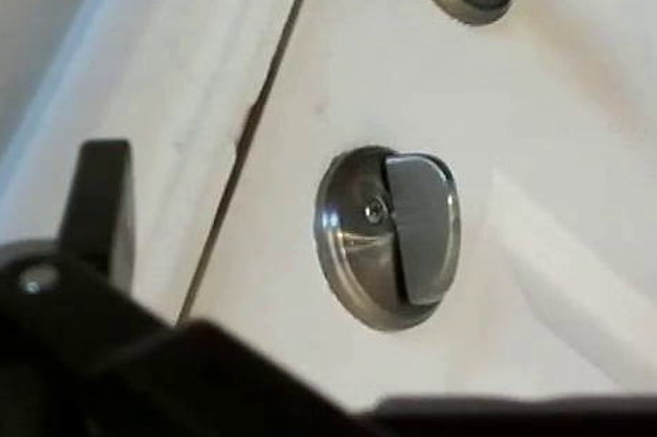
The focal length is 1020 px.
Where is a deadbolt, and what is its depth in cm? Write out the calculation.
Position in the image: (383, 212)
Edges: (387, 150), (387, 328)
Size in pixels = 328 - 150 = 178 px
Real size ≈ 6.2 cm
Distance = focal length * real size / size in pixels = 1020 * 6.2 / 178 = 35.5 cm
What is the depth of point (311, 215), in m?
0.345
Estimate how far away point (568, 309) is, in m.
0.429
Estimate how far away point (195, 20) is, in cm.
31.3
